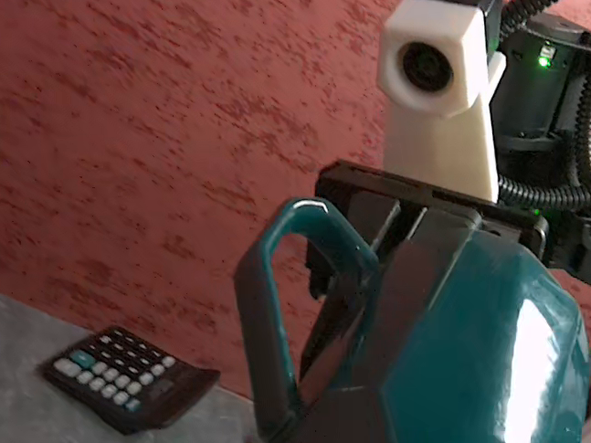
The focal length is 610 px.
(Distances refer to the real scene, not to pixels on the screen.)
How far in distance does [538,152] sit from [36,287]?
2.225 ft

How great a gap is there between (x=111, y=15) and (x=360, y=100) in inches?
10.91

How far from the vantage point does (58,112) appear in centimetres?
73.9

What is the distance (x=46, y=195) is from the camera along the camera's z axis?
2.536ft

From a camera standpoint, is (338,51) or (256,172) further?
(256,172)

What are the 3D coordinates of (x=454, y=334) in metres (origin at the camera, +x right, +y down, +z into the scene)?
(0.041, 0.027, 0.151)

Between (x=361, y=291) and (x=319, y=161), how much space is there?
1.818 ft

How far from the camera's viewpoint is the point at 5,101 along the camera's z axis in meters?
0.739

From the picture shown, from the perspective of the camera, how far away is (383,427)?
0.430 feet

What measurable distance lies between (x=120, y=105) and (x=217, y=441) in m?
0.367

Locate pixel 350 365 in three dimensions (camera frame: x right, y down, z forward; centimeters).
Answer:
(1.5, 3.4, 15.2)

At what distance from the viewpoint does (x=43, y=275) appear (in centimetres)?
80.9

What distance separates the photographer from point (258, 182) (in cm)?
75.4

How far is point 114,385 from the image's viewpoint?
2.186ft

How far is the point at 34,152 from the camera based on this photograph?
2.482 ft

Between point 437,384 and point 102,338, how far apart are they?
2.116 feet

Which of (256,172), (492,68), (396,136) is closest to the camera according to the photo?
(492,68)

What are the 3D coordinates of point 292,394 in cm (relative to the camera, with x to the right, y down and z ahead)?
(0.1, 3.9, 15.0)

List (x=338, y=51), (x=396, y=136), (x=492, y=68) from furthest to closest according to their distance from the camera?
1. (x=338, y=51)
2. (x=396, y=136)
3. (x=492, y=68)

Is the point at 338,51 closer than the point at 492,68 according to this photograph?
No

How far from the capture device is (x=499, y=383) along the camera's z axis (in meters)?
0.141

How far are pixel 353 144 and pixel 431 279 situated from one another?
0.570 meters
